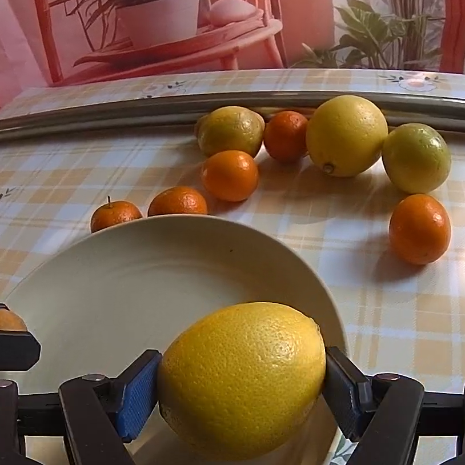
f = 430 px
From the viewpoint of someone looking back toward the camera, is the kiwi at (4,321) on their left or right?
right
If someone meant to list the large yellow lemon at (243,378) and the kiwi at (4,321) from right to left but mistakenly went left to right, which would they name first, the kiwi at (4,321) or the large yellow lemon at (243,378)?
the kiwi
